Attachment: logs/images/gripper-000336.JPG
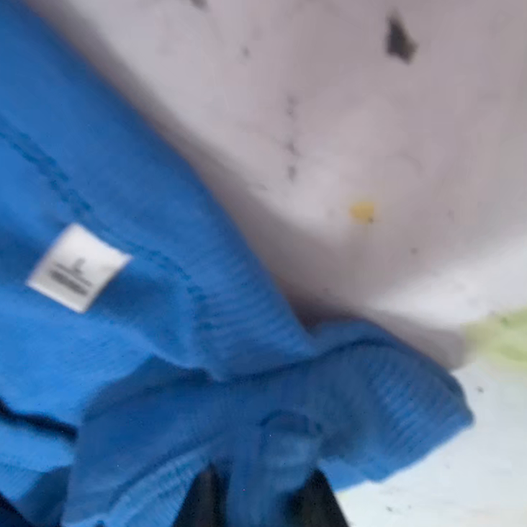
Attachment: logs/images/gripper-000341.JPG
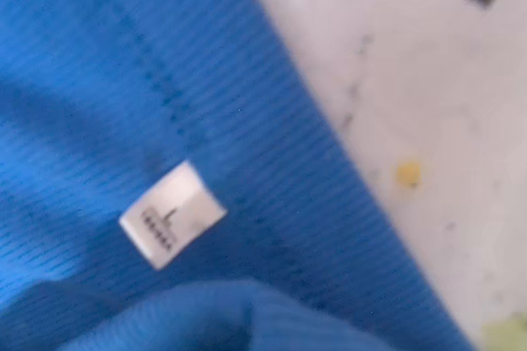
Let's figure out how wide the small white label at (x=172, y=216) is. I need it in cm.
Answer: 1.2 centimetres
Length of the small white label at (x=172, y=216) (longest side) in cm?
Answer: 1.8 centimetres
